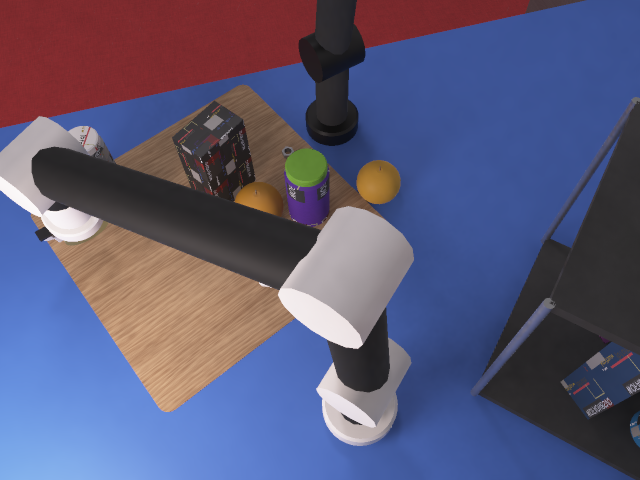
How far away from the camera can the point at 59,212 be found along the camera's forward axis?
0.743 m

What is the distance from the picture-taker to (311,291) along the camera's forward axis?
0.434m

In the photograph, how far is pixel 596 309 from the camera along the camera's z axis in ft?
1.780

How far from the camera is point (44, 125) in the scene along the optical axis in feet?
2.169

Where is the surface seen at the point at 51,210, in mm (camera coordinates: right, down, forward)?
(-338, -37, 737)

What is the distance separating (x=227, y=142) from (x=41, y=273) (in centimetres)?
37.5

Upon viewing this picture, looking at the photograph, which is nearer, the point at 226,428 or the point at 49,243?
the point at 226,428

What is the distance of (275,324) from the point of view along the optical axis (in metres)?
0.893

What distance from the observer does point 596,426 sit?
2.622 ft

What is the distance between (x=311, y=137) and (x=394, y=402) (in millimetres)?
497

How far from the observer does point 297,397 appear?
84.1cm

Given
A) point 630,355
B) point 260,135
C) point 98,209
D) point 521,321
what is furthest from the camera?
point 260,135

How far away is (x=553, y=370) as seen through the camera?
2.747 feet

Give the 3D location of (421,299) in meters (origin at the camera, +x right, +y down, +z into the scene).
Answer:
(0.158, 0.092, 0.909)

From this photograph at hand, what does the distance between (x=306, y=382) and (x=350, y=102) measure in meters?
0.506

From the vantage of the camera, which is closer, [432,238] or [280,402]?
[280,402]

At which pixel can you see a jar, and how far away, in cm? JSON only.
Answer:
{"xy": [307, 187], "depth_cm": 87.2}

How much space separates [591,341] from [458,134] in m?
0.423
